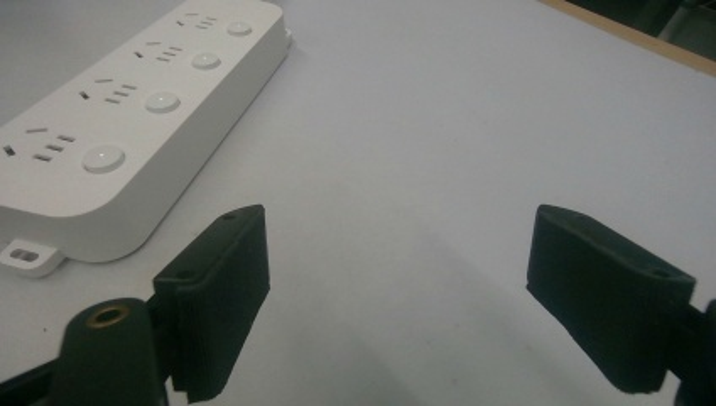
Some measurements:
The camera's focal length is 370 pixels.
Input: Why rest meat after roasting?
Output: Resting helps the meat hold on to its juices when it is sliced.
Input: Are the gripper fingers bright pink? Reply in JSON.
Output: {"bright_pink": false, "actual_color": "dark green or black"}
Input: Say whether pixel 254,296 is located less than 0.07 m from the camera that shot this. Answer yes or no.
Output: no
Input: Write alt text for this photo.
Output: A white power strip lies on a pale table beyond two dark gripper fingers.
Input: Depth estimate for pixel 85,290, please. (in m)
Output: 0.147 m
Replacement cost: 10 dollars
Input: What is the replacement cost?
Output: 10 dollars
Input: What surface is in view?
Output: a plain, pale tabletop
